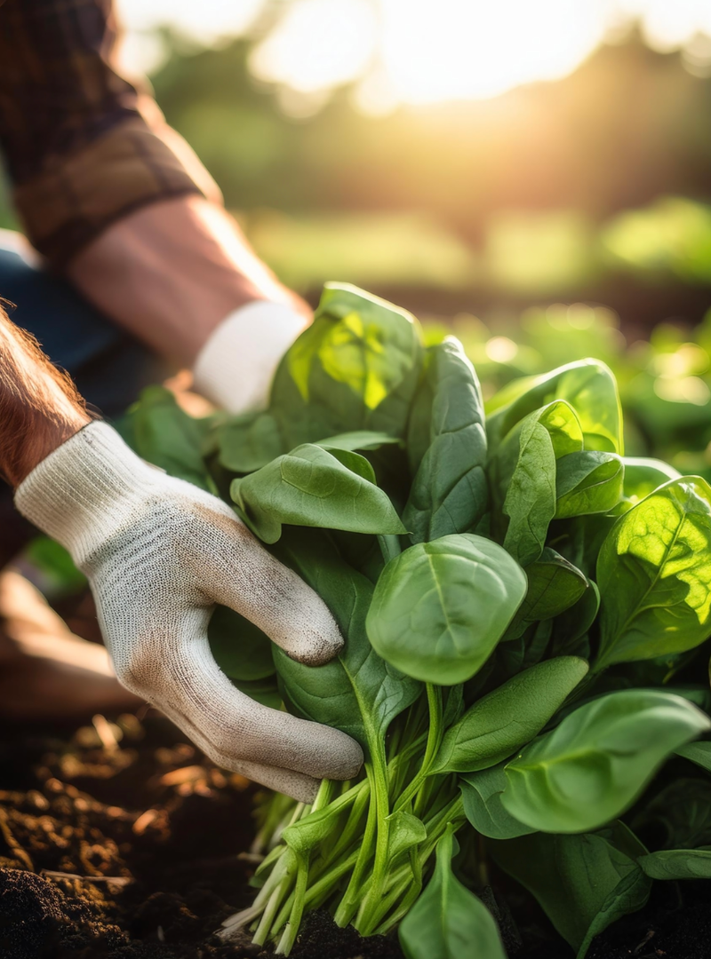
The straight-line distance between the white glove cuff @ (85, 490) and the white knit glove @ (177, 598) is 0.07m.
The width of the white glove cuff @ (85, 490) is 0.06m.
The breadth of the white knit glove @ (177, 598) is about 0.09m.
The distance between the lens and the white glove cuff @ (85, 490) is 0.49m.
